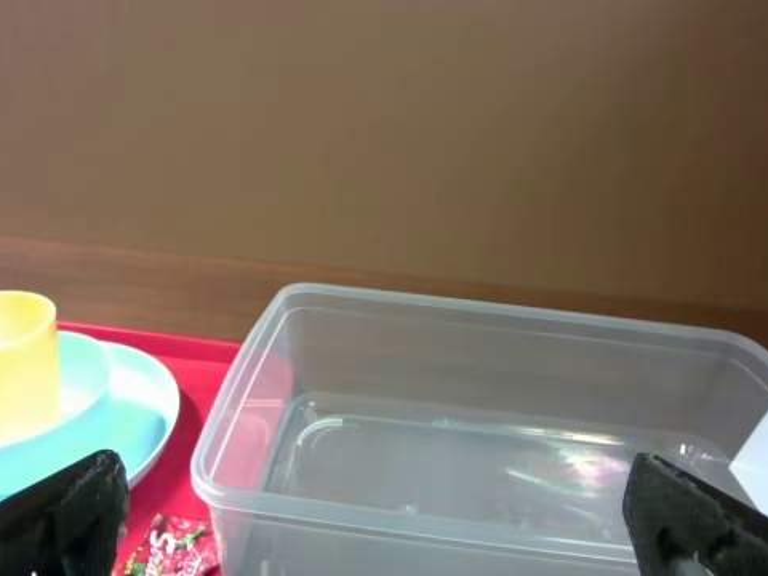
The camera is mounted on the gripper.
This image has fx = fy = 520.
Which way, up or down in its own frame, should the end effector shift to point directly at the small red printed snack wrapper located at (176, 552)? down
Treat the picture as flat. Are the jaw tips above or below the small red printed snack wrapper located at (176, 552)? above
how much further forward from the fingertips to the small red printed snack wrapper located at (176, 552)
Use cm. 10.9
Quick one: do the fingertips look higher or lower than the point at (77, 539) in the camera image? higher
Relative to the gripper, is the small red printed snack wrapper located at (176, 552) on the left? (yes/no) yes
